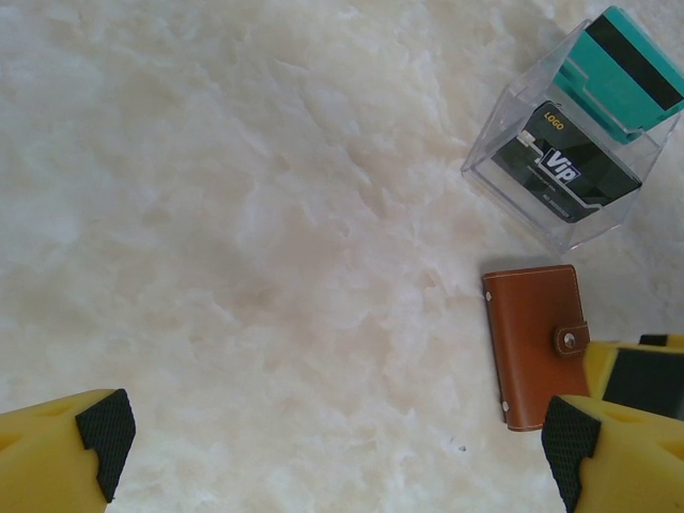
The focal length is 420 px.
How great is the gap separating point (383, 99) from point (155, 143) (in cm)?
15.2

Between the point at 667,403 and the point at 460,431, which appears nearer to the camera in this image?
the point at 667,403

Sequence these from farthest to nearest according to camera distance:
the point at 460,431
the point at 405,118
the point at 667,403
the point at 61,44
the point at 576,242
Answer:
the point at 576,242, the point at 405,118, the point at 460,431, the point at 61,44, the point at 667,403

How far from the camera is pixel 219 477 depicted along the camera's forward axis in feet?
0.708

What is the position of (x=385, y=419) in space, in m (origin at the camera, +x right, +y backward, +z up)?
(0.030, -0.253, -0.096)

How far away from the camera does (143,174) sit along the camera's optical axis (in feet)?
0.742

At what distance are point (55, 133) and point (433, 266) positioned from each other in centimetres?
23.2

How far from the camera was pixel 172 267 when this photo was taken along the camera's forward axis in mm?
224

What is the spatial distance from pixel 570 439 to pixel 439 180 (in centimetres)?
23.1

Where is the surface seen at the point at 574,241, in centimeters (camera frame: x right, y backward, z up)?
(18.9, -32.9, 1.5)

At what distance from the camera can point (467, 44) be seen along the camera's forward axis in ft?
1.067

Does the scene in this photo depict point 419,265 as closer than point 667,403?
No

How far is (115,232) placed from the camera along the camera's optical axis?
0.217 metres

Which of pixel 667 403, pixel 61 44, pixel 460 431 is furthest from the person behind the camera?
pixel 460 431

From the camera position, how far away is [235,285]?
0.234 m

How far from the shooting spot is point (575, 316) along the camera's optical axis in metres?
0.293

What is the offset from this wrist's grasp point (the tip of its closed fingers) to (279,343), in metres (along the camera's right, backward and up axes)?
(-0.032, -0.144, -0.013)

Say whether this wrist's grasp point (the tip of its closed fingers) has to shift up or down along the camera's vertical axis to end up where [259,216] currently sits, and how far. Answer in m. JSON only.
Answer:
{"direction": "up", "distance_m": 0.060}

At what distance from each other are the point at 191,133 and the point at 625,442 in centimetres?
23.7

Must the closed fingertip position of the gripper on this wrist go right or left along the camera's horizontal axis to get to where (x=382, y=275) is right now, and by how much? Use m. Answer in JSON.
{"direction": "right", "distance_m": 0.029}

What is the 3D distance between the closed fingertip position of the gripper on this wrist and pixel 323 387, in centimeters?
15.4

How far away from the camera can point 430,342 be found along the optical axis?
272 mm

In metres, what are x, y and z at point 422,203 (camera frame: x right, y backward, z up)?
(0.060, -0.287, 0.038)

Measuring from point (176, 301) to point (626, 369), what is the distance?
23.5cm

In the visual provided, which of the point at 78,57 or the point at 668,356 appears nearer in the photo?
the point at 668,356

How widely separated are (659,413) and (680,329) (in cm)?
22.2

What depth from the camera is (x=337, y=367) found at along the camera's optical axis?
0.248 metres
